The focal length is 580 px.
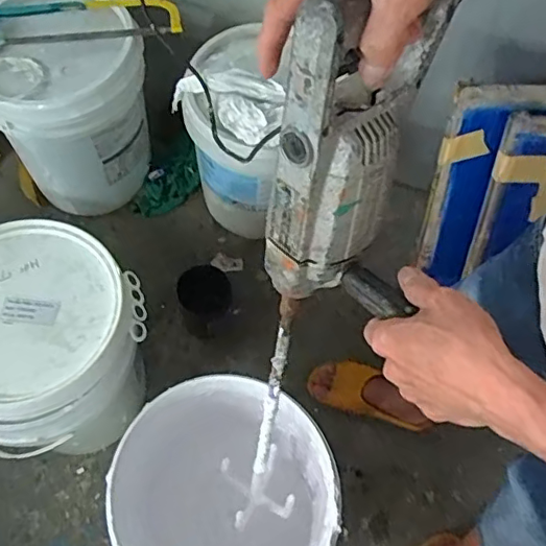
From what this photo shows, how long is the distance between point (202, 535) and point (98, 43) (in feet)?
2.905

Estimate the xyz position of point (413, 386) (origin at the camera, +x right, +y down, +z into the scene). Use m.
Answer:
(0.097, 0.078, 0.424)

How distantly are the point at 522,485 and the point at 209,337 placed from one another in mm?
725

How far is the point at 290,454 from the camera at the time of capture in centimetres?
105.3

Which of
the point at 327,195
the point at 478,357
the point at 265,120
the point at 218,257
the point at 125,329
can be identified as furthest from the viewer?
the point at 218,257

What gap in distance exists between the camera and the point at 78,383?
2.547ft

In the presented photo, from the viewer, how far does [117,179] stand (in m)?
1.266

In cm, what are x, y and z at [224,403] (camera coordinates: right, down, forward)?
(-9.2, 23.8, 108.0)

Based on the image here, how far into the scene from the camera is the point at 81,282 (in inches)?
33.48

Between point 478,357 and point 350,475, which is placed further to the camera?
point 350,475

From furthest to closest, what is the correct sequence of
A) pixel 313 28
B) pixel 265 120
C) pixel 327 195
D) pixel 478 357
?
pixel 265 120 → pixel 327 195 → pixel 478 357 → pixel 313 28

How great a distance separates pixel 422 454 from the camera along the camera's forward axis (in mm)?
1160

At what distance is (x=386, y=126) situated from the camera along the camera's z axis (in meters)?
0.400

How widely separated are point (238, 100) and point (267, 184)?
7.17 inches

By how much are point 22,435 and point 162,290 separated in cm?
55.4

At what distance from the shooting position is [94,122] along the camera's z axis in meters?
1.061

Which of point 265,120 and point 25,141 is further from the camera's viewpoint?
point 25,141

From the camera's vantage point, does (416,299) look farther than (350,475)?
No

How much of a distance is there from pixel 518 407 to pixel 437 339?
0.205 feet

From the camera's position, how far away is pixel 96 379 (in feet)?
2.635

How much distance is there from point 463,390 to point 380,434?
0.839 meters

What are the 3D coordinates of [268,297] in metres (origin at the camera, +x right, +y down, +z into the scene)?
(-0.014, 0.050, 1.285)

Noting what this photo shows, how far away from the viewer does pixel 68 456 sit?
44.60 inches
